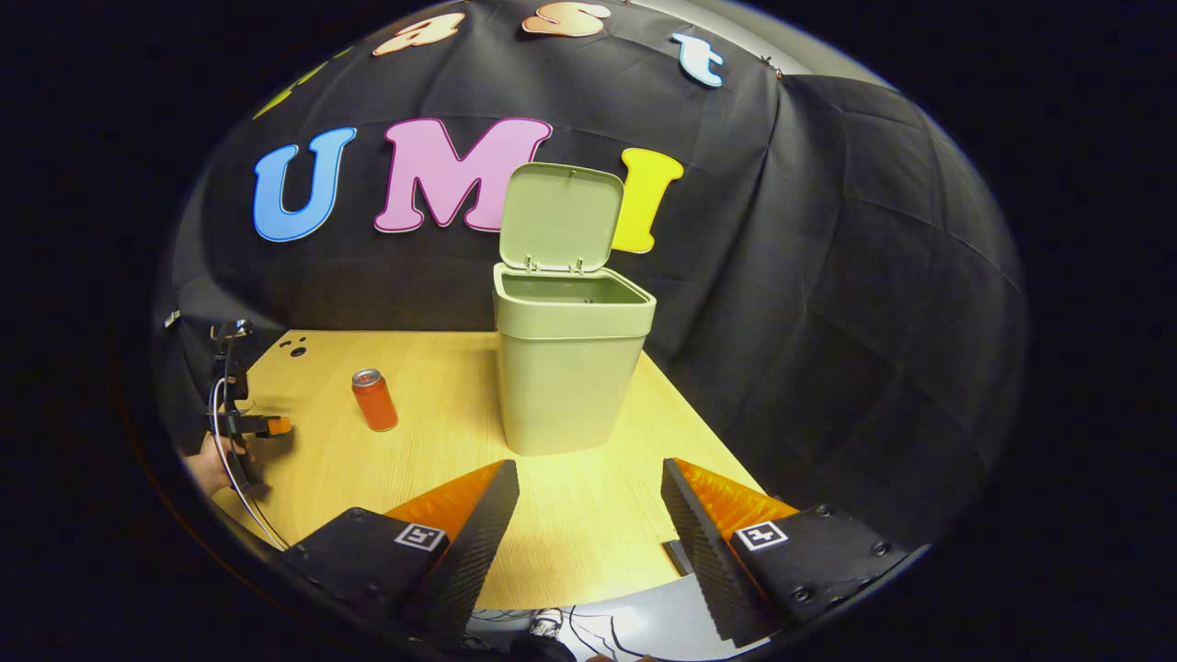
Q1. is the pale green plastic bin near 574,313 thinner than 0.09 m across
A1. no

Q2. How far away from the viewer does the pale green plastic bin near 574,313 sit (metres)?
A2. 0.342 m from the camera.

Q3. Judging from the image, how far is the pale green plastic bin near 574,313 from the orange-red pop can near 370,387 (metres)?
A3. About 0.355 m, straight-line.

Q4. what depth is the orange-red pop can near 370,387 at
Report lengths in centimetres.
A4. Maybe 37.2 cm.

